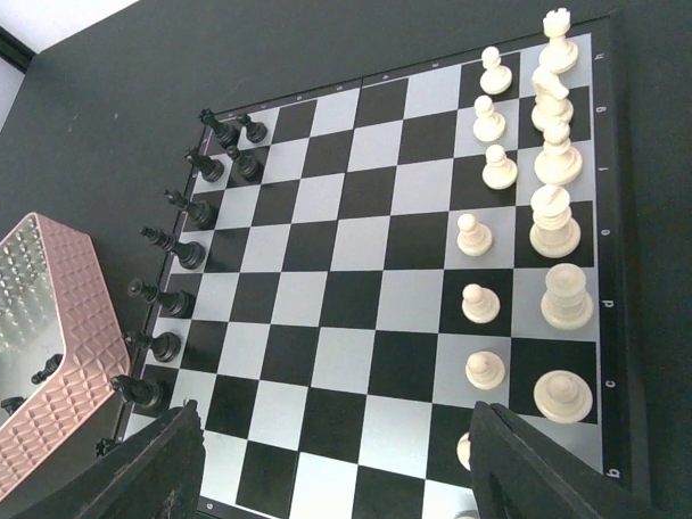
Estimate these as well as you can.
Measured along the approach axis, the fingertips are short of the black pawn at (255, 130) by 9.8 inches.
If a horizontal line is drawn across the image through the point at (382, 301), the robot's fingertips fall below it.
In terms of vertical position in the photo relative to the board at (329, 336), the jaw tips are further down.
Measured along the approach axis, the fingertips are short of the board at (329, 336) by 4.9 inches.
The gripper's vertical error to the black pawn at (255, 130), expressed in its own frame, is 1.1 inches up.
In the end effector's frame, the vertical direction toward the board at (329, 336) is down.
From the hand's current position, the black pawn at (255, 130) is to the left.
